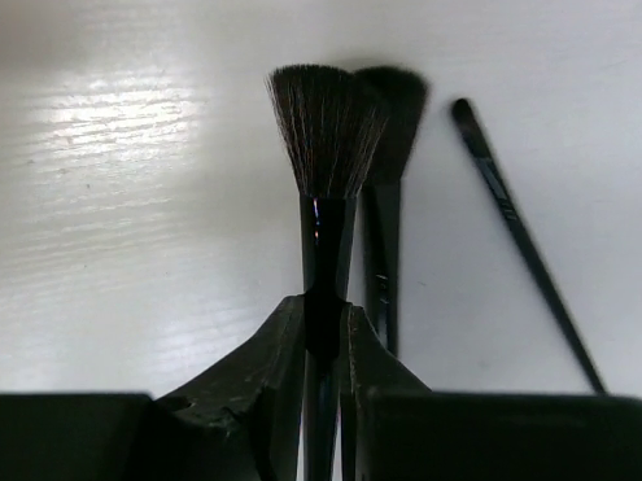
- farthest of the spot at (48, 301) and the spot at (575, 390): The spot at (575, 390).
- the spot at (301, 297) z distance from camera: 5.8 inches.
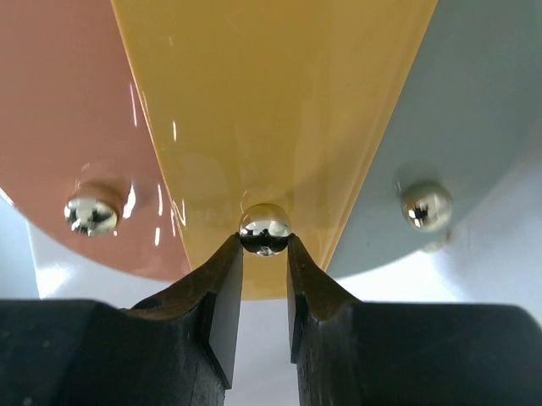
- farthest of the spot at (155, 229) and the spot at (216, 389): The spot at (155, 229).
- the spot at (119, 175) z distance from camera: 5.5 inches.
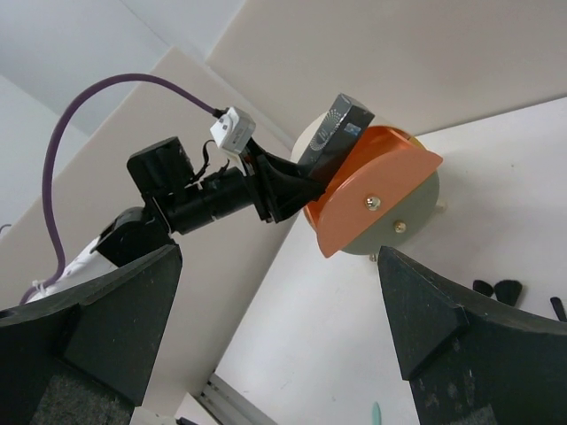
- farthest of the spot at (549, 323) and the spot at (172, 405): The spot at (172, 405).
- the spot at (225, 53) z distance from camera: 35.9 inches.
